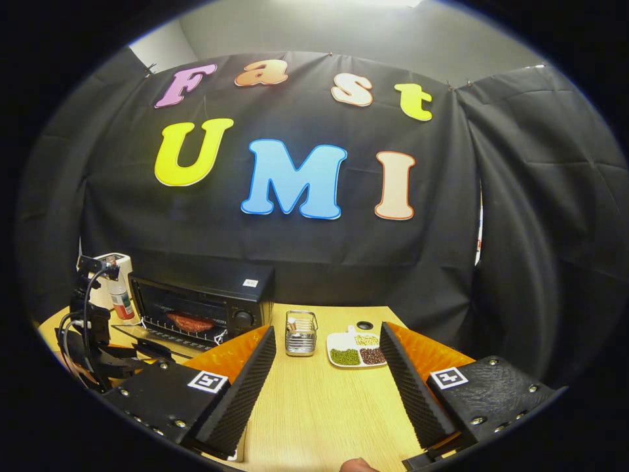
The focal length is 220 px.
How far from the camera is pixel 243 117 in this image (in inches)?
24.48

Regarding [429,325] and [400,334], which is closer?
[400,334]

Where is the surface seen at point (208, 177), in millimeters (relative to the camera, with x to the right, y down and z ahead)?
(-370, -230, 634)

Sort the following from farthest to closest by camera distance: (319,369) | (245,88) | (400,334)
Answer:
(245,88) → (319,369) → (400,334)

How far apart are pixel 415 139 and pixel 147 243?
115.8cm

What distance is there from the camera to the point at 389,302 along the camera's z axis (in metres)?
0.711

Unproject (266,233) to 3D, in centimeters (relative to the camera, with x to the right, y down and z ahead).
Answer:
(-15.5, -0.9, 66.5)

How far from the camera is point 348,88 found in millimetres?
653

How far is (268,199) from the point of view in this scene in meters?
0.654

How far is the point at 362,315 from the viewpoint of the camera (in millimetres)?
645

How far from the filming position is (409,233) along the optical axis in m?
0.696

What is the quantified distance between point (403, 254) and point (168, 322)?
0.771 meters

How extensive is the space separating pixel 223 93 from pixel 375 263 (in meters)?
0.978

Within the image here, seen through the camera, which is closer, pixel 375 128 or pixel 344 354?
pixel 344 354

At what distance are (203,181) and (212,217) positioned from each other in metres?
0.150

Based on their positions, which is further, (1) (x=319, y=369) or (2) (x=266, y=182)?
(2) (x=266, y=182)

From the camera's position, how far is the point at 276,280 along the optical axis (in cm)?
67.8

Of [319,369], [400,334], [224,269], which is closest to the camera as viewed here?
[400,334]

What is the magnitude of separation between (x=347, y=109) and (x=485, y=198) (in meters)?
0.671

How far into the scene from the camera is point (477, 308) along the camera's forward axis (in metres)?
0.621

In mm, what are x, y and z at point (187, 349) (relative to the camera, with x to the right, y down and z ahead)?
(-308, 300, 360)

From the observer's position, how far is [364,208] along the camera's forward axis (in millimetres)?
681

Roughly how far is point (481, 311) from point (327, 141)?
955 mm
